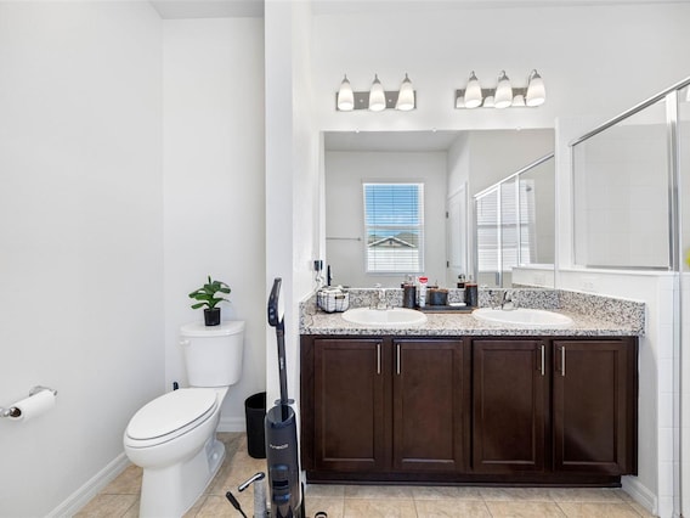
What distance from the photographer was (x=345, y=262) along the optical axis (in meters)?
2.35

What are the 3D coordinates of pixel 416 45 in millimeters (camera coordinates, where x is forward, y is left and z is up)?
(2343, -508, 1519)

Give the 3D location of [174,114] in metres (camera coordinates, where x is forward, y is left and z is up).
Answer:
(2.37, 1.22, 1.03)

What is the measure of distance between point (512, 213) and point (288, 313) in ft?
5.64

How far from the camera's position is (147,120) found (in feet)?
7.25

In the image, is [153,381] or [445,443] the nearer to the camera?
[445,443]

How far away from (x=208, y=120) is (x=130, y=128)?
1.63ft

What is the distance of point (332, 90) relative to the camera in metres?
2.36

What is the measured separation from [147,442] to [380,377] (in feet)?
3.55

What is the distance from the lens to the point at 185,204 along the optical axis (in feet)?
7.78

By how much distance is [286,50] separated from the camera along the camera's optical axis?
166 centimetres

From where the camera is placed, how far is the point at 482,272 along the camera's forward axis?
7.57 feet

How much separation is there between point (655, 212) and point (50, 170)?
3157 mm

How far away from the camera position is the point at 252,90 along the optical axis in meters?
2.34

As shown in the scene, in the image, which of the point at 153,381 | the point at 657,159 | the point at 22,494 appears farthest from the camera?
the point at 153,381

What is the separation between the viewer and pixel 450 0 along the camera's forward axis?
88.6 inches

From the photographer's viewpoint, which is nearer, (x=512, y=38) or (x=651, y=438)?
(x=651, y=438)

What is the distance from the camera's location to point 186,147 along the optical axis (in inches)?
93.2

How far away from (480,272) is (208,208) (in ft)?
6.51

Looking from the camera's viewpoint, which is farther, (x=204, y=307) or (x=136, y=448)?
(x=204, y=307)

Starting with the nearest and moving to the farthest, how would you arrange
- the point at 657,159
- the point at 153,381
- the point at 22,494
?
the point at 22,494 < the point at 657,159 < the point at 153,381

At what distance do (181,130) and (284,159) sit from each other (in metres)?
1.18

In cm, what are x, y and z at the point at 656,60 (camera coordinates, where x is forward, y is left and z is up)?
(225, -216, 137)
